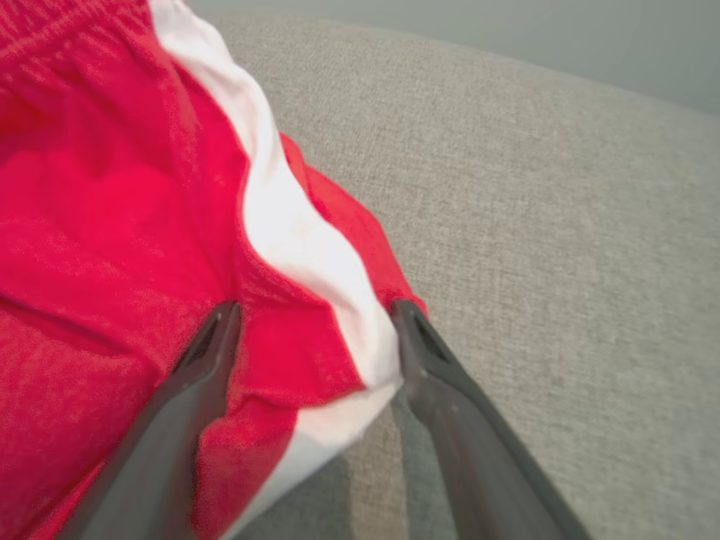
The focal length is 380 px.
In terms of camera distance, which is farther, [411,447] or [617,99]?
[617,99]

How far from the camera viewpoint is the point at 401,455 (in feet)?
0.35

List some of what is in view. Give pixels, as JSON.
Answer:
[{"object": "garment", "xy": [27, 220]}]

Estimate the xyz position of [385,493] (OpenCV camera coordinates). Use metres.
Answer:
(0.007, 0.061, 0.101)

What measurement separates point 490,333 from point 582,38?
0.20 meters

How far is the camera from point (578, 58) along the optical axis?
0.21 meters

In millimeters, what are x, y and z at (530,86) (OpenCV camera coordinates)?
(78, -85, 183)

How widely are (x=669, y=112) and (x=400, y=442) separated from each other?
0.21 meters

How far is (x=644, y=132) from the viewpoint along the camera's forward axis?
0.18 m

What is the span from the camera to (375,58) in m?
0.17

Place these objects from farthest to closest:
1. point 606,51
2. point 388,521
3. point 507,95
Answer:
point 606,51 > point 507,95 > point 388,521

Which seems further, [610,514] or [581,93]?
[581,93]

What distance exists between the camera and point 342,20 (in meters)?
0.18

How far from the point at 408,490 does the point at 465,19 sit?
0.754 ft

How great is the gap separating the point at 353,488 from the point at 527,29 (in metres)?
0.25

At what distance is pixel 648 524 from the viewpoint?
0.10 metres

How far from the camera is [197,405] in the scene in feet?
0.23

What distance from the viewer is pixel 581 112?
0.590ft
